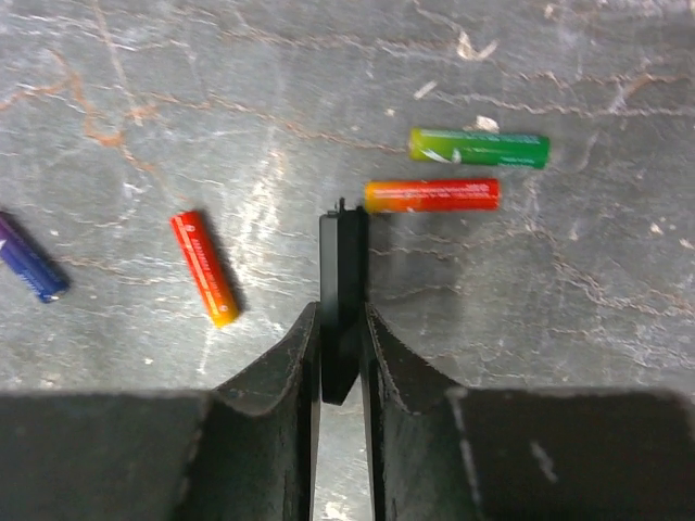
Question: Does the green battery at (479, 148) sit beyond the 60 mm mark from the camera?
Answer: yes

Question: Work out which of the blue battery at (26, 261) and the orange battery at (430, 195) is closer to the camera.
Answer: the orange battery

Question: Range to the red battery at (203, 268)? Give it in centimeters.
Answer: 15.1 cm

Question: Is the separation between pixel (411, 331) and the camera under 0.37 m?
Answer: yes

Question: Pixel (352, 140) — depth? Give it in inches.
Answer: 5.7 in

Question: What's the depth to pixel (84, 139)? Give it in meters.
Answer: 0.158 m

